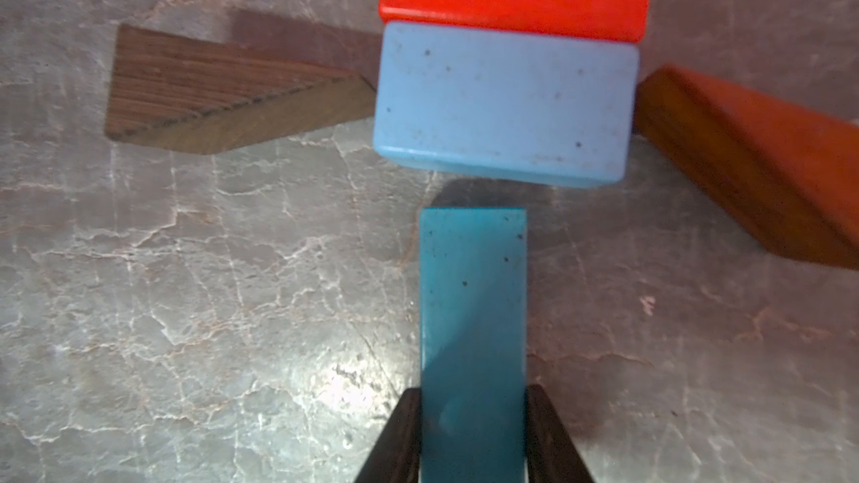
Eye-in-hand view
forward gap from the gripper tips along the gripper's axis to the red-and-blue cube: 1.5 cm
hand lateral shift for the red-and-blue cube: right by 0.8 cm
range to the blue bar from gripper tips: 3.3 cm
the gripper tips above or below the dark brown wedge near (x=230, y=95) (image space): below
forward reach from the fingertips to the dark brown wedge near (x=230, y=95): 1.8 cm
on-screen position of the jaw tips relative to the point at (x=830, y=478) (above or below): above
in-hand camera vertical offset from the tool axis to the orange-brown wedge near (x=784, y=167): up by 6.6 cm
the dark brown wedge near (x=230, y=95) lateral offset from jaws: left by 5.6 cm
